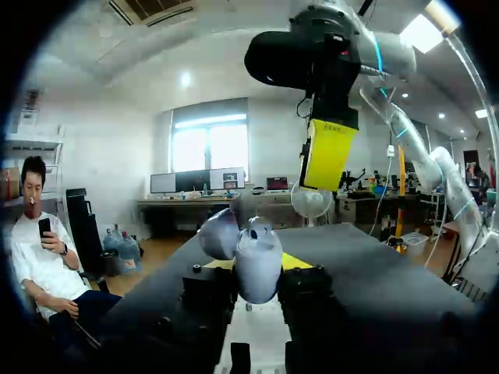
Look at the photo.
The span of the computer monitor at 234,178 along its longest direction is 54.7 cm.
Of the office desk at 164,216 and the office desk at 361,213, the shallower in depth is the office desk at 361,213.
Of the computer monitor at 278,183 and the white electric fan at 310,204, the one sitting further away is the computer monitor.
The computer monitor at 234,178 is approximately 32.1 cm in width.
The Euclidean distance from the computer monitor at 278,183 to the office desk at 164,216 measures 218.7 cm.
